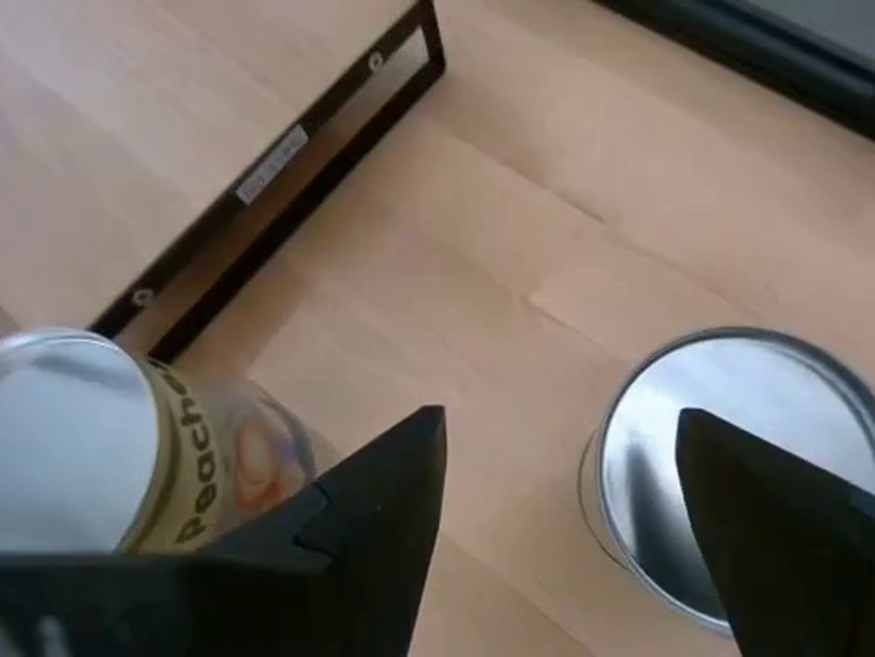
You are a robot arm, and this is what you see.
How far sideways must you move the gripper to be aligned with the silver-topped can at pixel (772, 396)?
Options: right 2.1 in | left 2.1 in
right 2.1 in

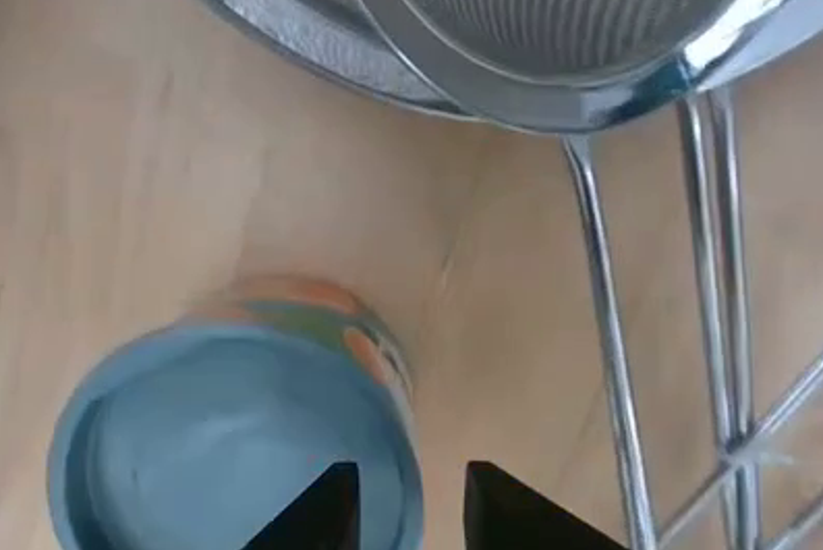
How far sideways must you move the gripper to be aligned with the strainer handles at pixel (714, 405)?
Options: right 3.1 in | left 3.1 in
right 3.1 in

